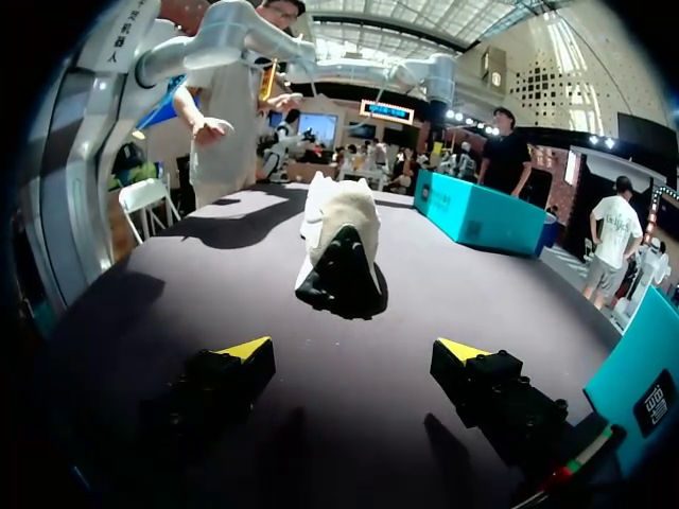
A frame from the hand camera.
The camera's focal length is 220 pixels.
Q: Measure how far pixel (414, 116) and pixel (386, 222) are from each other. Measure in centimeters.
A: 719.1
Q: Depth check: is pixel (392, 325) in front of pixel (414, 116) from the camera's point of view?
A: yes
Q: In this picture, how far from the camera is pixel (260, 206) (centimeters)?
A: 53.8
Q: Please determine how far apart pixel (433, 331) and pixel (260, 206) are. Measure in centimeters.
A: 51.1
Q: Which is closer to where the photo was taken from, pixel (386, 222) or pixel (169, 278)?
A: pixel (169, 278)
